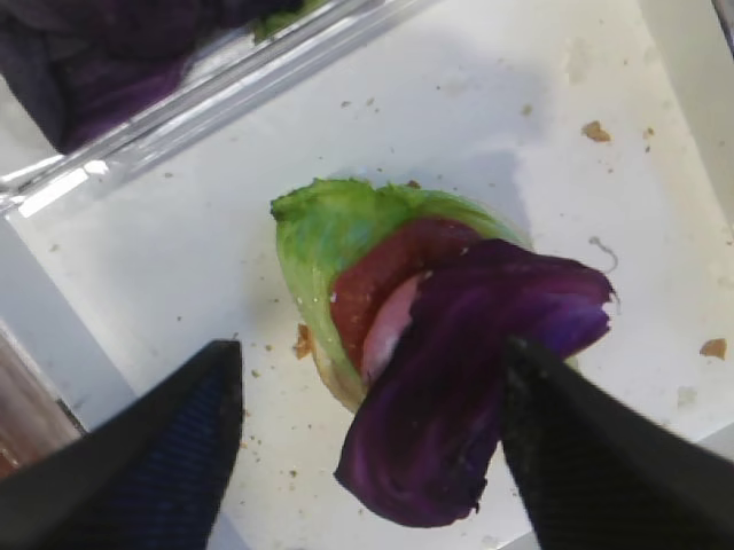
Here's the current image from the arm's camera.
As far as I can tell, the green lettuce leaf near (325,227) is 18.9 cm from the camera.
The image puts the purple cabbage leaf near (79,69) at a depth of 18.2 cm.
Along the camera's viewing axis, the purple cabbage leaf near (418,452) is 15.2 cm out.
